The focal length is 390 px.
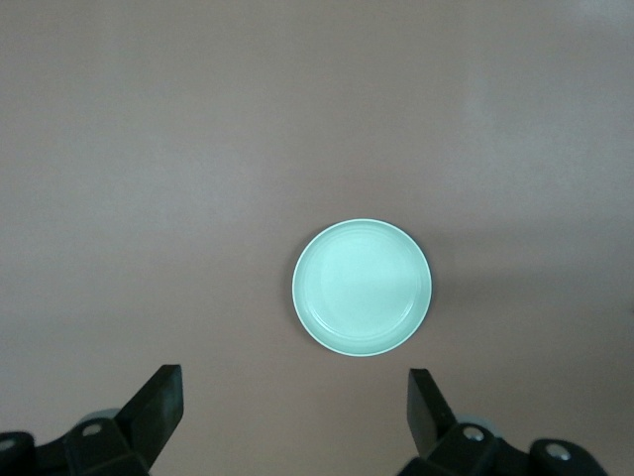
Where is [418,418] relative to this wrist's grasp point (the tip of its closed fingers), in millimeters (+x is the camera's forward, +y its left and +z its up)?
(-30, -45, 0)

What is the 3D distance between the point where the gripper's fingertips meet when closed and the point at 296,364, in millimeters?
440

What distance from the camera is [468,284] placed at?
22.75 inches

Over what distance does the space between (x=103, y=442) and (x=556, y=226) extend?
24.87 inches

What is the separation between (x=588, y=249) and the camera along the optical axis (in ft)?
1.89

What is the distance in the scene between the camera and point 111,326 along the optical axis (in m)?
0.58

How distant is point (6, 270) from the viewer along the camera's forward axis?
568 millimetres

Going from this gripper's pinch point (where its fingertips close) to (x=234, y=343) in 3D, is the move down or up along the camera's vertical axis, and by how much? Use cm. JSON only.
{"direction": "down", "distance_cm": 9.1}

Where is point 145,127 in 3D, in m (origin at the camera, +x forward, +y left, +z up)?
(0.555, 0.255, 0.167)

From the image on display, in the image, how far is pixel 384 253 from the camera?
0.57 meters

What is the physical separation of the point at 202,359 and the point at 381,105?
1.522ft

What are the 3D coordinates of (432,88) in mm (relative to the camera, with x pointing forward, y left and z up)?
(555, -163, 223)

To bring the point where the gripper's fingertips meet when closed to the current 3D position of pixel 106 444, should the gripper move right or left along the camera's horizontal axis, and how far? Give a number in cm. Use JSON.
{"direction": "left", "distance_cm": 4.5}

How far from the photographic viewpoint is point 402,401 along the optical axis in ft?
1.94

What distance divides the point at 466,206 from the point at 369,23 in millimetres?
300

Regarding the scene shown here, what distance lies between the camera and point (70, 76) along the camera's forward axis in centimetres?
54.8

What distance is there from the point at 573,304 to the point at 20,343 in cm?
84.4

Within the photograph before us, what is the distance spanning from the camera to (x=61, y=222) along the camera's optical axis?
56.4cm

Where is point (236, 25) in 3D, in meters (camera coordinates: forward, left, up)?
(0.545, 0.120, 0.310)

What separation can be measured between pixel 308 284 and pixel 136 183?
0.961ft

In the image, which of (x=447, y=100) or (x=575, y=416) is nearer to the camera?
(x=447, y=100)

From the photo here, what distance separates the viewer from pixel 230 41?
1.795 feet

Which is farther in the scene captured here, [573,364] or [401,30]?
[573,364]

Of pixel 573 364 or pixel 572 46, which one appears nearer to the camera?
pixel 572 46

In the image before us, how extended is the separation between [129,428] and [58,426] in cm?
63.3
